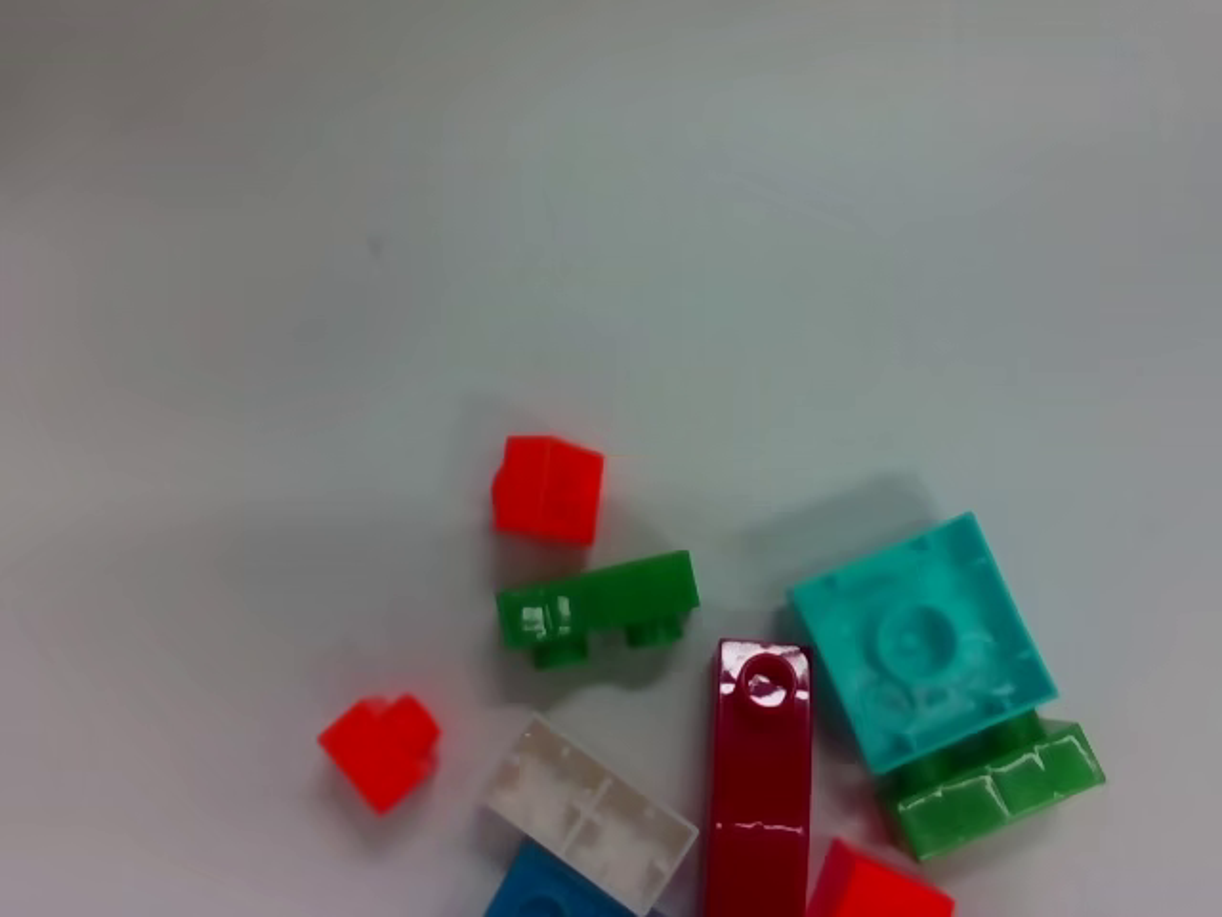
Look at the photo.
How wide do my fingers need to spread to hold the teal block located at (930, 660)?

31 millimetres

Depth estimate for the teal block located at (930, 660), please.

185 millimetres

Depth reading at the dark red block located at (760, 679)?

184 millimetres

